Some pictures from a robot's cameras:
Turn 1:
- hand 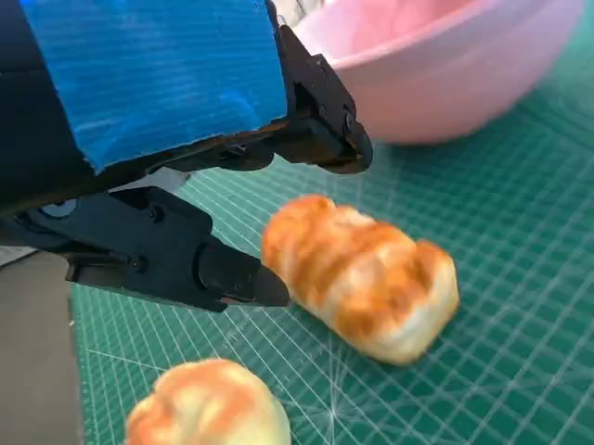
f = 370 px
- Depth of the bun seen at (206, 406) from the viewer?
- 15.1 cm
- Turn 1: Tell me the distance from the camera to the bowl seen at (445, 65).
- 18.1 cm
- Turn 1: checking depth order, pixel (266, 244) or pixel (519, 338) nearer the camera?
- pixel (519, 338)
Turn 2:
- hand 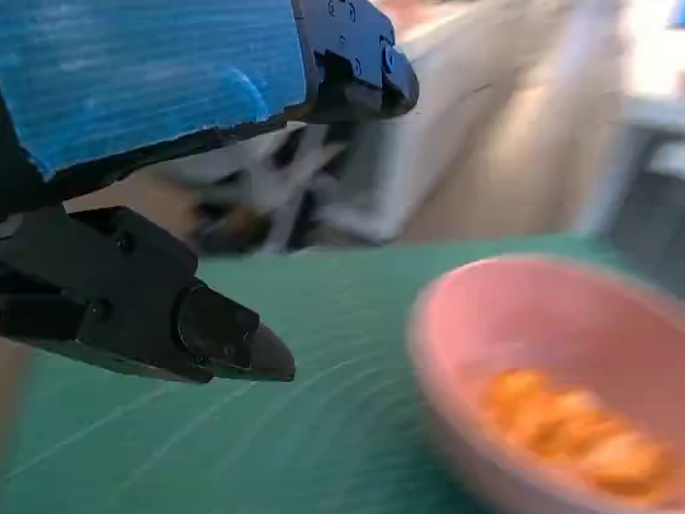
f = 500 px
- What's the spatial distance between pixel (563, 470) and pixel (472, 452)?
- 6.0 cm
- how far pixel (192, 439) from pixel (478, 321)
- 21.7 cm
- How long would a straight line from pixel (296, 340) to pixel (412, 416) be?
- 11.1 cm
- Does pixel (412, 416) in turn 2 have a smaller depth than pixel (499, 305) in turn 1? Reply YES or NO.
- NO
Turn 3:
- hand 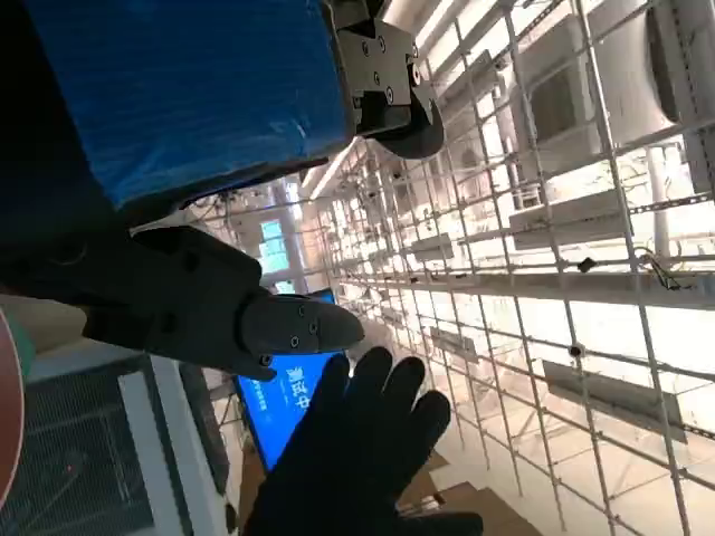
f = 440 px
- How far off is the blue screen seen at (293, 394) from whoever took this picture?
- 121.5 cm
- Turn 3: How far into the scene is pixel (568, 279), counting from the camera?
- 292.6 cm
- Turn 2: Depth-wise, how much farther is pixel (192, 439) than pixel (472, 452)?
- 6.6 cm
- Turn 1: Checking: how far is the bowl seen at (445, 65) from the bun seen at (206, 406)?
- 19.5 cm
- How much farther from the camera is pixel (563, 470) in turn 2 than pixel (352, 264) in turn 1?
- 11.3 cm
